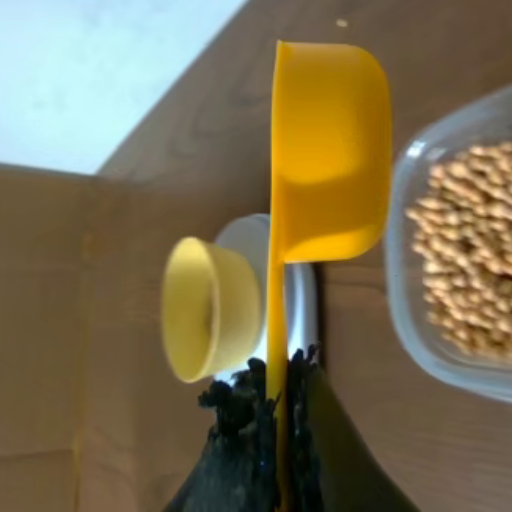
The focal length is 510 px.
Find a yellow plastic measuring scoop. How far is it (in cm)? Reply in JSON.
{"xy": [329, 90], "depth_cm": 13.0}
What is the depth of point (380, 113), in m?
0.131
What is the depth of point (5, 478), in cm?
101.4
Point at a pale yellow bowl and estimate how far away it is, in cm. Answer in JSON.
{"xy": [197, 299], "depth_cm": 48.2}
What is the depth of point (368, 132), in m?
0.129
